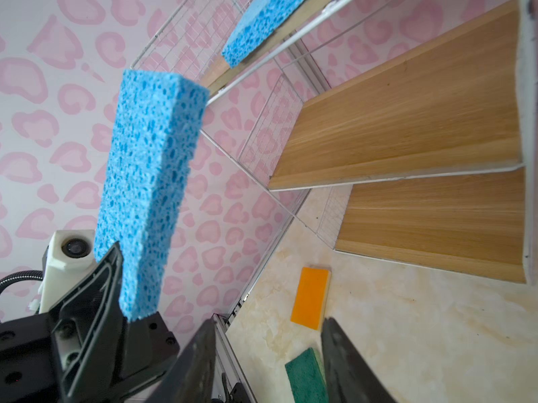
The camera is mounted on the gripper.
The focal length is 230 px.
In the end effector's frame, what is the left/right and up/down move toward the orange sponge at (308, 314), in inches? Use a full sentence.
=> The in-plane displacement from the gripper axis to the orange sponge at (308, 314) amounts to 3.5 inches right and 12.8 inches down.
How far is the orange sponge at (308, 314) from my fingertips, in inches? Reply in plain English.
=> Distance from the fingertips to the orange sponge at (308, 314): 16.8 inches.
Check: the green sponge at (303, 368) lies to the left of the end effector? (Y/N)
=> N
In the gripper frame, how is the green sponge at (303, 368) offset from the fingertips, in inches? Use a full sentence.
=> Using the gripper's own axes, the move from the fingertips to the green sponge at (303, 368) is 2.8 inches right, 14.4 inches down and 7.3 inches forward.
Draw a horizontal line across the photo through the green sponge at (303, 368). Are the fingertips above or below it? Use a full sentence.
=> The fingertips appear above the green sponge at (303, 368) in the photo.
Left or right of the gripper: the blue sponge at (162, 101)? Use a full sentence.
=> To line up with the blue sponge at (162, 101), the gripper must shift left.
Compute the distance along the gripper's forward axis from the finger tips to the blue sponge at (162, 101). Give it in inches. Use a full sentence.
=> The forward distance from the fingertips along the tool axis to the blue sponge at (162, 101) is 2.0 inches.
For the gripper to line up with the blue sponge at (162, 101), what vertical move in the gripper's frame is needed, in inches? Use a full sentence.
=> According to the wrist camera, the blue sponge at (162, 101) sits relative to the claw's center line at 3.1 inches up.
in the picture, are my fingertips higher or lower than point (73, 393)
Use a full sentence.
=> In the picture, the fingertips appear higher than point (73, 393).
